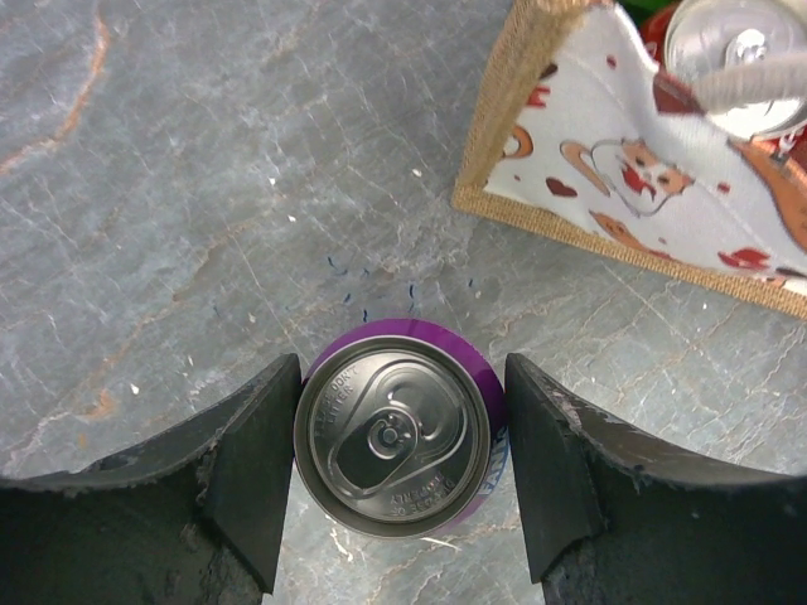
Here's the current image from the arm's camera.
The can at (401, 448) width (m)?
approximately 0.058 m

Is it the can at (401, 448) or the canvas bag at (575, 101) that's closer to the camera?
the can

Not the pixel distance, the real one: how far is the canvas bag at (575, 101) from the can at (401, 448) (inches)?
approximately 4.7 in

